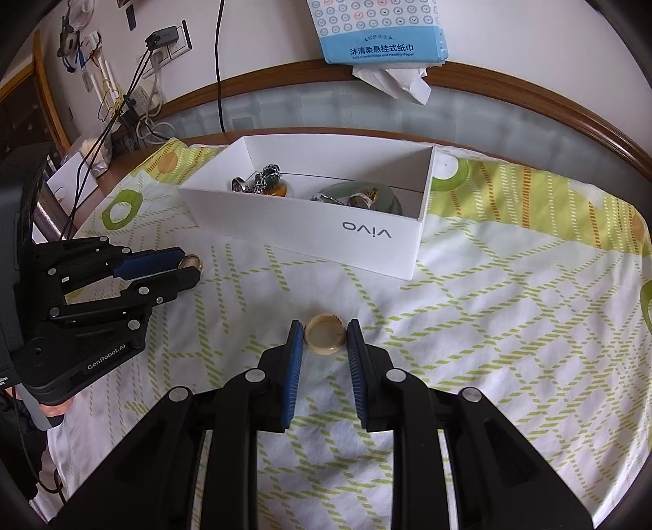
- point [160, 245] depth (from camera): 203 mm
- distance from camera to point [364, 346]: 97 mm
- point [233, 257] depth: 176 mm
